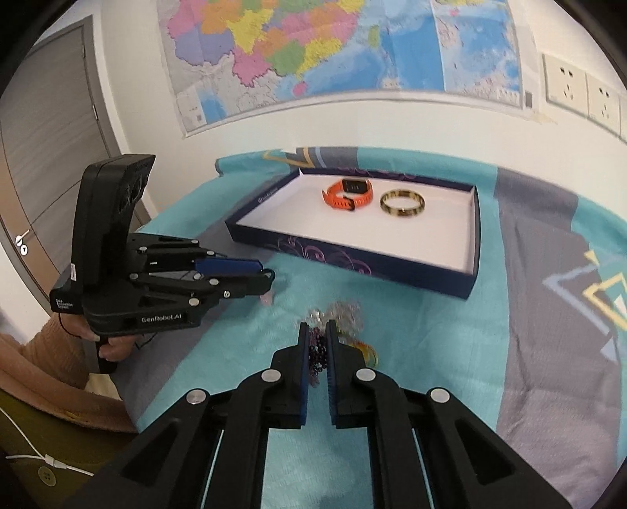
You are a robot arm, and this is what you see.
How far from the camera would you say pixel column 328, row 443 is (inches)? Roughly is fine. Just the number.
5
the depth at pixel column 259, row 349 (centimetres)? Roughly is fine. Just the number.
19
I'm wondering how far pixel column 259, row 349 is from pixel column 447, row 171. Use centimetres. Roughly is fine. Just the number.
38
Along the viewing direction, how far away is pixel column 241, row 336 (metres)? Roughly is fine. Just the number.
0.20
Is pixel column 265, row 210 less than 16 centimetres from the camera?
no
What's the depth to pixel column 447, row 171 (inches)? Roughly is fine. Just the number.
13
